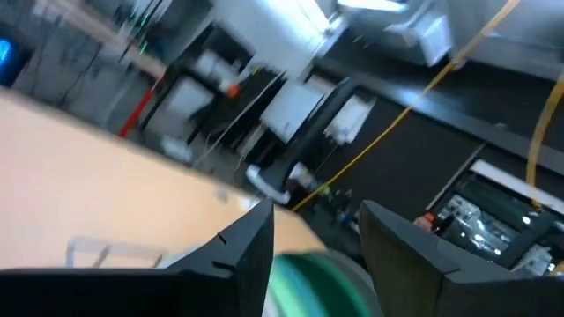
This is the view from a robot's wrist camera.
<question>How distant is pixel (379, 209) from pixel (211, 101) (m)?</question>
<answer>Approximately 3.56 m</answer>
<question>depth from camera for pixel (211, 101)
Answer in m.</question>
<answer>Approximately 3.45 m</answer>
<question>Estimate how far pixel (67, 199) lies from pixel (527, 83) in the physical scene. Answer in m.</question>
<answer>Approximately 3.49 m</answer>
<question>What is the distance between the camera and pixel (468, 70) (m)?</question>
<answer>Approximately 3.02 m</answer>
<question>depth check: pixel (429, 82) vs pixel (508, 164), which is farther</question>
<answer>Pixel (429, 82)</answer>
